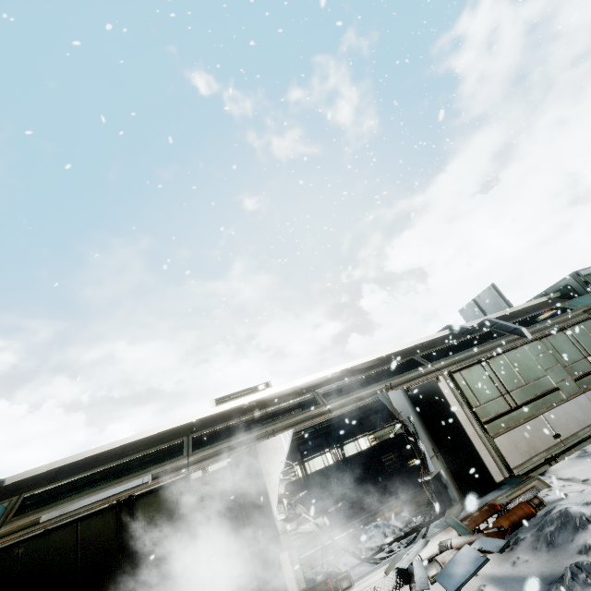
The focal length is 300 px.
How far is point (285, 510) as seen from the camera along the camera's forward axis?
6.23 metres

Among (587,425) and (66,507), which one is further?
(587,425)

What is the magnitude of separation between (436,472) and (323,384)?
4.27 m

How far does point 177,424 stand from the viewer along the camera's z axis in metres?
9.49

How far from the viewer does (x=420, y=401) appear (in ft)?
26.0

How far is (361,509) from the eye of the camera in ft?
38.1

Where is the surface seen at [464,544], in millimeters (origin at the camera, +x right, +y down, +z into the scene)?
(2930, 4326, 5137)

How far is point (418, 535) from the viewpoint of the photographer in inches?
239

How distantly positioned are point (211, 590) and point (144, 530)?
5.48 feet

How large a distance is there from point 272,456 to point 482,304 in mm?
18378

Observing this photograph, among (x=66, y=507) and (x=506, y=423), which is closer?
(x=66, y=507)

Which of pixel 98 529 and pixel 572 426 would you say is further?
pixel 572 426

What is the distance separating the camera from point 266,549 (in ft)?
18.3

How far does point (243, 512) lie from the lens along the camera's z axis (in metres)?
5.91

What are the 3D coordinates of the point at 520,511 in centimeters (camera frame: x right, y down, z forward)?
(403, 387, 530)

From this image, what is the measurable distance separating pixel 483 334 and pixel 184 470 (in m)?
11.2

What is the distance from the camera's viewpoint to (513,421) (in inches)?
308

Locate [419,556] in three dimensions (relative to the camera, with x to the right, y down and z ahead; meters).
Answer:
(2.24, 4.70, 5.32)

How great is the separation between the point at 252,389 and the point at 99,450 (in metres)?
5.77

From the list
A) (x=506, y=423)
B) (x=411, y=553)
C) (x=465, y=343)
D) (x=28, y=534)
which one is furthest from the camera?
(x=465, y=343)

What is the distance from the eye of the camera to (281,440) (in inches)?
249

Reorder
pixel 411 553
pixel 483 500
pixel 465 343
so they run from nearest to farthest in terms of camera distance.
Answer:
pixel 411 553
pixel 483 500
pixel 465 343

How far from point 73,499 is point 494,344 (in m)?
12.0
